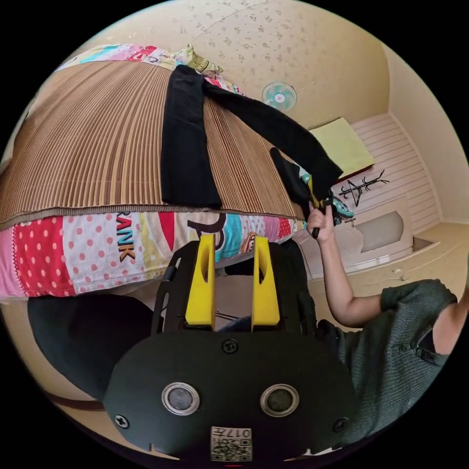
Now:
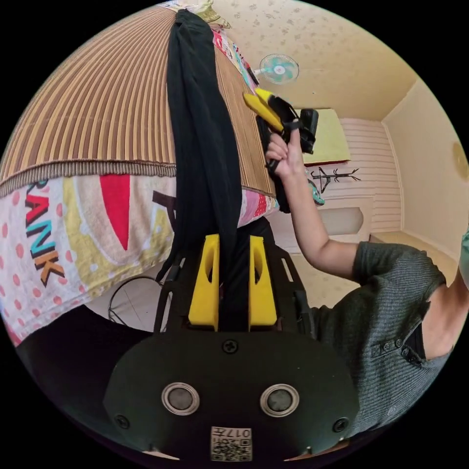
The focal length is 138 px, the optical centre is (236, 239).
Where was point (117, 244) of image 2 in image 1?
[167, 247]
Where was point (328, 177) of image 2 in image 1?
[359, 188]
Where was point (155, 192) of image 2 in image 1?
[188, 221]
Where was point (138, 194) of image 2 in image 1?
[179, 222]
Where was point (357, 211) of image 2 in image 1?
[395, 215]
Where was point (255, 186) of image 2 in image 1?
[274, 212]
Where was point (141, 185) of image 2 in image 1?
[180, 217]
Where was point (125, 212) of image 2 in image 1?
[172, 231]
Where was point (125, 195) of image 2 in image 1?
[172, 222]
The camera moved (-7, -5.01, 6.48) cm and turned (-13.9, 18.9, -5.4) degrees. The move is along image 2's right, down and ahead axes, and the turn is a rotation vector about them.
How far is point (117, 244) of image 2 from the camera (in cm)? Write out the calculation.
In image 1: (167, 247)
Lens distortion: too large to triangulate
Depth ≈ 9.2 cm
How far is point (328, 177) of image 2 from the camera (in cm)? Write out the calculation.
In image 1: (359, 188)
Lens distortion: too large to triangulate
Depth ≈ 182.9 cm
